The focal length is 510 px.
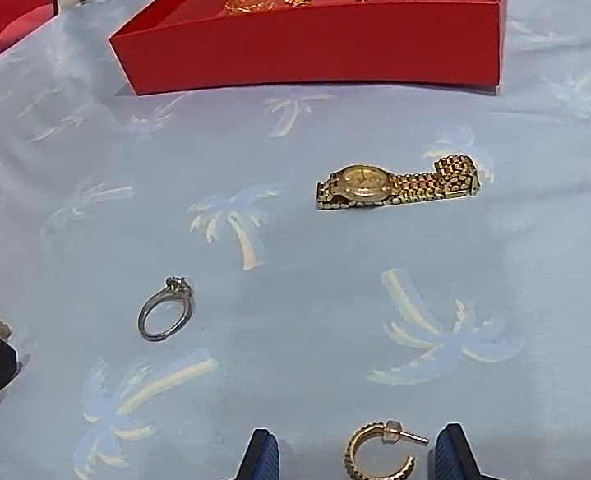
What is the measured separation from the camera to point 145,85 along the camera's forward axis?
1.088ft

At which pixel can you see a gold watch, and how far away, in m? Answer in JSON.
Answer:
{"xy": [394, 184], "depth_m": 0.201}

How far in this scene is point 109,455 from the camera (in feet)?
0.444

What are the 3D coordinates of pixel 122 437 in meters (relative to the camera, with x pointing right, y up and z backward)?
(-0.054, -0.057, -0.139)

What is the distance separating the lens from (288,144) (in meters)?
0.245

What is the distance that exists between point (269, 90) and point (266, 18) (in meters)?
0.046

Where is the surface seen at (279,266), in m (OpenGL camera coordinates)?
(-0.006, -0.009, -0.182)

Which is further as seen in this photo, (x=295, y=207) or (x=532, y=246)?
(x=295, y=207)

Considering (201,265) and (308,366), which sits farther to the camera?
(201,265)

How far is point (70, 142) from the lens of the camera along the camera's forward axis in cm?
30.6

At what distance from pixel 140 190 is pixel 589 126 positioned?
0.225m

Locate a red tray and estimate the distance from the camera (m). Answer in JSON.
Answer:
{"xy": [322, 50], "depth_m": 0.269}

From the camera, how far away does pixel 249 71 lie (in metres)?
0.296

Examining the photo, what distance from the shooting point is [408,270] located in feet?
0.555

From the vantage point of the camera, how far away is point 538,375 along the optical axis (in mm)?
129

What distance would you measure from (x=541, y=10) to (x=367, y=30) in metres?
0.176

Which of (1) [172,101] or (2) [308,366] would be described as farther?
(1) [172,101]

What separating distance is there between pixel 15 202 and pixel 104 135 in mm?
70

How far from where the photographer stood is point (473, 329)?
0.146 metres

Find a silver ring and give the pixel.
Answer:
(164, 308)
